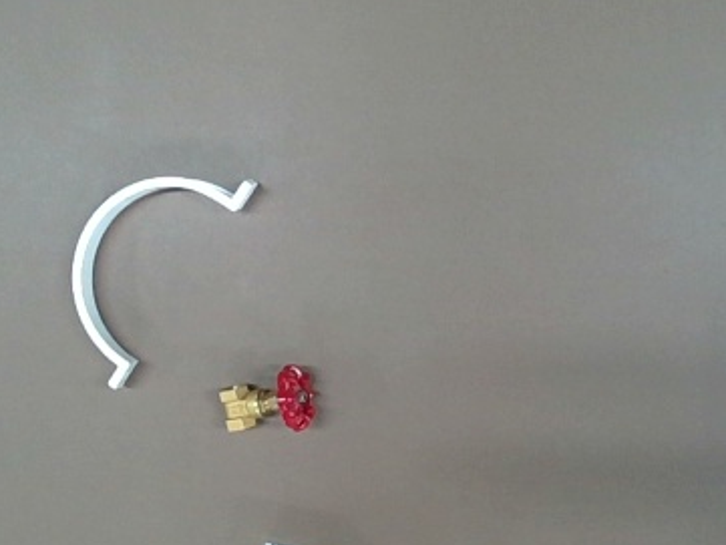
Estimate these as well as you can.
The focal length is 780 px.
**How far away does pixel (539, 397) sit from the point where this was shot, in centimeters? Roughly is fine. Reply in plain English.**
Measured from the camera, pixel (539, 397) is 63 cm away.

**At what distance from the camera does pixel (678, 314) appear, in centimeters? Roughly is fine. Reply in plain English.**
Pixel (678, 314) is at a depth of 62 cm.

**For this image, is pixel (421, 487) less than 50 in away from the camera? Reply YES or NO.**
YES

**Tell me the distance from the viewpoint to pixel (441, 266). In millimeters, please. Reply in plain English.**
The camera is separated from pixel (441, 266) by 629 mm.

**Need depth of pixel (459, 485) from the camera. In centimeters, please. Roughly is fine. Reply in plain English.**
Pixel (459, 485) lies at roughly 63 cm from the camera.

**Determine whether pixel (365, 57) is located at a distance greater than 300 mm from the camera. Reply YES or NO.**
YES

